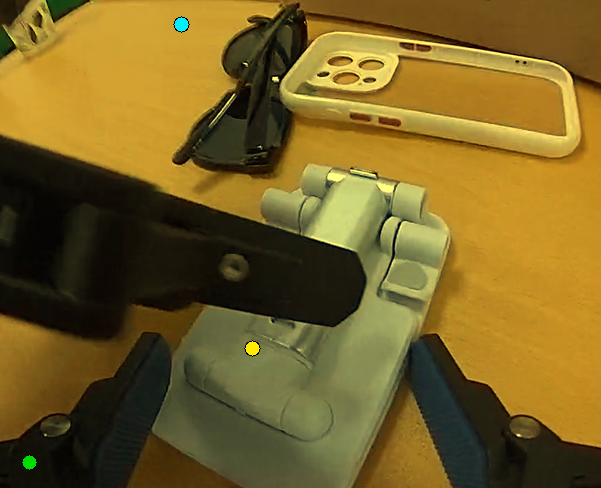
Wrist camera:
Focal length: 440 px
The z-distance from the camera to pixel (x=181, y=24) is 13.5 inches.
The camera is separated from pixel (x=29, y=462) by 2.5 inches.
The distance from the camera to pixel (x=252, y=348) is 4.7 inches.
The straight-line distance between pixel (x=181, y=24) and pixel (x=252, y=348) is 13.0 inches.
